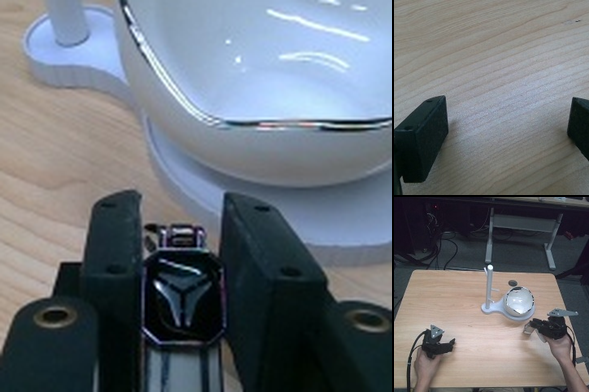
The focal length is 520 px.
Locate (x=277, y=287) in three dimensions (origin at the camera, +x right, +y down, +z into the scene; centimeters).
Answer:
(1.1, 1.3, 7.6)

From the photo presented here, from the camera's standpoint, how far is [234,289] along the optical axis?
3.63 inches

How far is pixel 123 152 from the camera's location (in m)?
0.259

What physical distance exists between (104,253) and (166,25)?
0.170 m

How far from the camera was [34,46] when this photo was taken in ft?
0.970

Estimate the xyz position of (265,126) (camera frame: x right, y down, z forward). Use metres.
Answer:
(0.021, -0.021, 0.164)

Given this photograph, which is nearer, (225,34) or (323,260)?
(323,260)

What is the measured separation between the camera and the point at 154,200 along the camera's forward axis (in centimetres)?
24.0

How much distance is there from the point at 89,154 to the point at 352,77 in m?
0.126

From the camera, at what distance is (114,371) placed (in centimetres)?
8.0

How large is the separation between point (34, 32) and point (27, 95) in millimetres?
41

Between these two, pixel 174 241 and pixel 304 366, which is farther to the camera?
pixel 174 241

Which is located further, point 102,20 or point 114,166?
point 102,20

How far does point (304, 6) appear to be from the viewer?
0.810 feet

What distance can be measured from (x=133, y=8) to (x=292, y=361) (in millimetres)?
158

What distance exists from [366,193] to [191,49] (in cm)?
9.9

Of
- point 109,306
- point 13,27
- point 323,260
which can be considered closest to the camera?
point 109,306

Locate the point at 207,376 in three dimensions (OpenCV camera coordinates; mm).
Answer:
(2, 30, 87)

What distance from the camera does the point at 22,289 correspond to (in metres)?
0.215

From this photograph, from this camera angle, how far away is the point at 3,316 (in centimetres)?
20.8

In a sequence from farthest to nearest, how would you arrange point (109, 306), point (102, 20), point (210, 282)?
point (102, 20), point (210, 282), point (109, 306)

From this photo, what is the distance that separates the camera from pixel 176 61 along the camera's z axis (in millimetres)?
236
